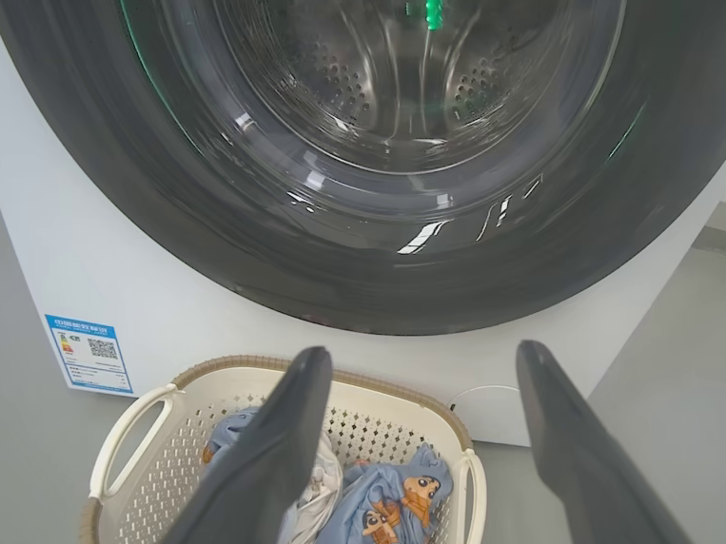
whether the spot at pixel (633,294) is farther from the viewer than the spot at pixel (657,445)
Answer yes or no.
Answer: No
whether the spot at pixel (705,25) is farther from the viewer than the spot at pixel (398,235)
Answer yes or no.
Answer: No
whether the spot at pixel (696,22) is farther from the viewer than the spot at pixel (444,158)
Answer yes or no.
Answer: No
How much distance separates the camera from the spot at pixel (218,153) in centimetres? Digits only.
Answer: 35.2
